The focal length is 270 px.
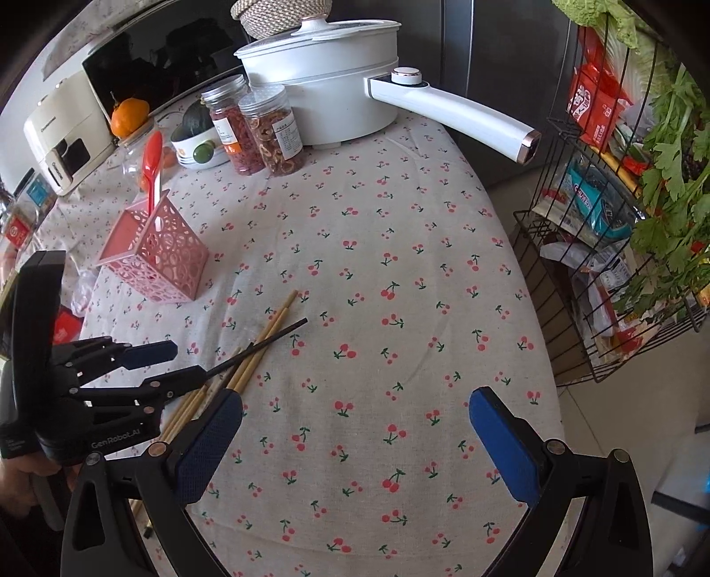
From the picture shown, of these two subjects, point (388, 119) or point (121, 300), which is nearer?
point (121, 300)

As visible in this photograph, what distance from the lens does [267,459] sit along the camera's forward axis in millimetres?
181

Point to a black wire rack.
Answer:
(598, 266)

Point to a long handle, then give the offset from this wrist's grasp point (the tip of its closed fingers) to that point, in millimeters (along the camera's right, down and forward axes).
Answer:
[465, 115], offset (104, -228, 70)

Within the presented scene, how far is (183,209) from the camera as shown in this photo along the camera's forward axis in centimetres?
32.4

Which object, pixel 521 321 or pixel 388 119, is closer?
pixel 521 321

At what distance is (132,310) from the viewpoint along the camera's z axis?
10.30 inches

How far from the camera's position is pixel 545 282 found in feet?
1.172

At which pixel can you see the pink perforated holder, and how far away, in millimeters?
[156,257], 194 millimeters

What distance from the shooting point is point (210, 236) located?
29.1 cm

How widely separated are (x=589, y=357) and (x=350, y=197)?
1.245 feet

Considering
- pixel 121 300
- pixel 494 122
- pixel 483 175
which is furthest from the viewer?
pixel 483 175

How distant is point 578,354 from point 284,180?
479mm

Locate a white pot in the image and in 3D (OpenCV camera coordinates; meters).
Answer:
[328,88], at (-0.035, -0.267, 0.244)

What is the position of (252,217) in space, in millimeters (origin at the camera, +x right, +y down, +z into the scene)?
(-125, -113, 295)

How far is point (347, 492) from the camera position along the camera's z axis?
6.48 inches

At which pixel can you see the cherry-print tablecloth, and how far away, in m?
(400,266), 0.245 m

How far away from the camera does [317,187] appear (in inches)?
11.99

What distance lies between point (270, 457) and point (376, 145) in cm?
38.9

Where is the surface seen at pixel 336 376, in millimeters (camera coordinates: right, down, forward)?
(-16, 49, 207)

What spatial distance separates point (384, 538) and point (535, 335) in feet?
0.657

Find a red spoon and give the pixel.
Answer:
(154, 165)

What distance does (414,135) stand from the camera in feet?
1.107
